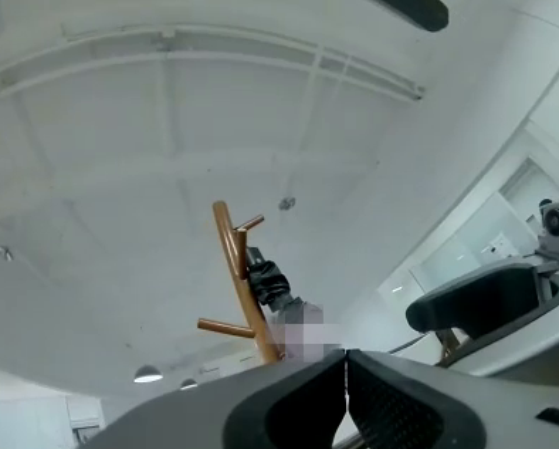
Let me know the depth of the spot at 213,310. Around 186.7 in.
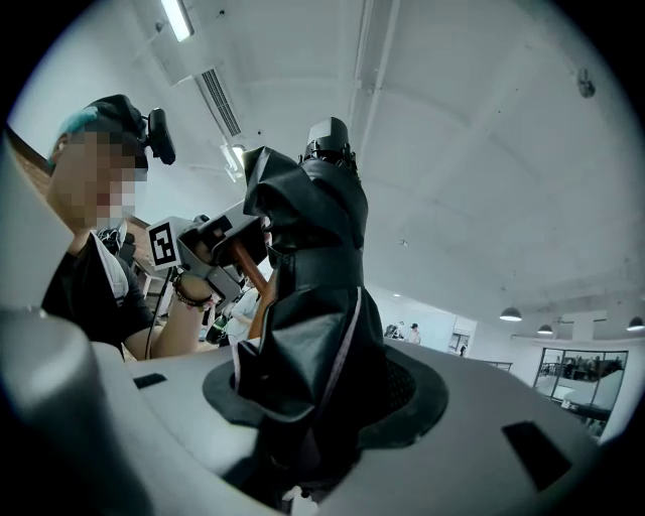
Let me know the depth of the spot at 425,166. Around 66.7 in.
